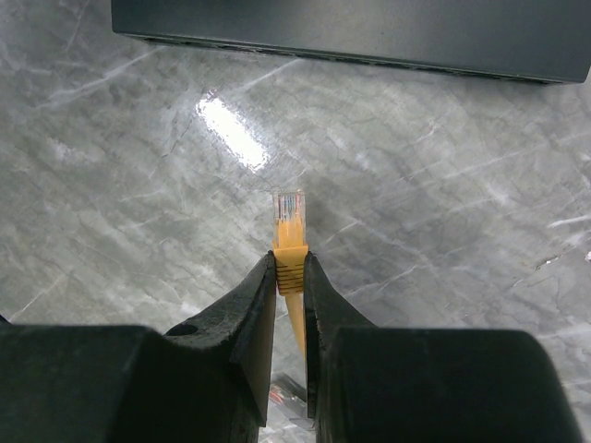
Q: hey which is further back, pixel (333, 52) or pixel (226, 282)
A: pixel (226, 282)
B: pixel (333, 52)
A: A
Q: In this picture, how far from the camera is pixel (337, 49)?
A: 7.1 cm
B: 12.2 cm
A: B
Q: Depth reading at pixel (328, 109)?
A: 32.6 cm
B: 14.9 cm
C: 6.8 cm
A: B
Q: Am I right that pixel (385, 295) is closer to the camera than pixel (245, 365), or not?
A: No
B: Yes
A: A
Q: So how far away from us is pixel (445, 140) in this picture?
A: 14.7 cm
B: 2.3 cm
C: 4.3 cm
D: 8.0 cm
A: A
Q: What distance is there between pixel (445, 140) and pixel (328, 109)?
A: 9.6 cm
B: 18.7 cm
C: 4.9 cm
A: C
